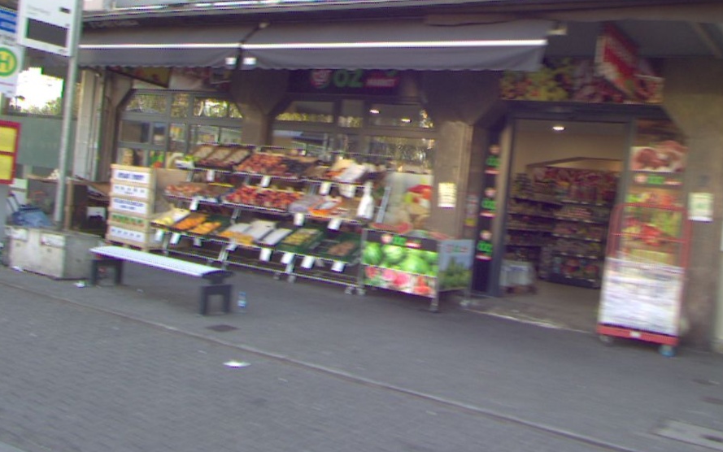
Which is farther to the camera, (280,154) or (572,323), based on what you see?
(280,154)

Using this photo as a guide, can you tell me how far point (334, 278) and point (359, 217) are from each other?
1545mm

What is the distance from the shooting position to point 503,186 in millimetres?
10745

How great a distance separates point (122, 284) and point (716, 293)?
22.6 ft

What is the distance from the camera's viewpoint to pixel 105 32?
12.0 m

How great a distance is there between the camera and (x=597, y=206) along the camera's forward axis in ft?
45.8

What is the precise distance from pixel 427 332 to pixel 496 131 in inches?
132

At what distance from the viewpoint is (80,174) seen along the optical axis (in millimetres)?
15201

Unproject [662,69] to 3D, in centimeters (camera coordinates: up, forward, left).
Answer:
(175, 909, -351)

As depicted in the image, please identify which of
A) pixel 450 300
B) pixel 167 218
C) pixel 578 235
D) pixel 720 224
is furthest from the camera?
pixel 578 235

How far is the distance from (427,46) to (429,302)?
3534mm

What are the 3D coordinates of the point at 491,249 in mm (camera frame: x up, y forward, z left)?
(-311, 10835, -1782)

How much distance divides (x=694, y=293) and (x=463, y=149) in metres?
3.44

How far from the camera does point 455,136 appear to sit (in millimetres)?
10592

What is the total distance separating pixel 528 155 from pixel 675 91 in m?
7.90

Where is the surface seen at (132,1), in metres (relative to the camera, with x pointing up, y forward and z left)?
(3.12, 11.81, 3.29)

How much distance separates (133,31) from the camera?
1152 cm

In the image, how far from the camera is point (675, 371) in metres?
7.62

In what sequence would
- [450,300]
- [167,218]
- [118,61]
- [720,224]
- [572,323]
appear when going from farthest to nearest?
[167,218], [118,61], [450,300], [572,323], [720,224]

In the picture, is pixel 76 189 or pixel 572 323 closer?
pixel 572 323

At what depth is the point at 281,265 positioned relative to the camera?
12.2m

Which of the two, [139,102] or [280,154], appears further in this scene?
[139,102]

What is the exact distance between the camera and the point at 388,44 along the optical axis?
28.2 ft
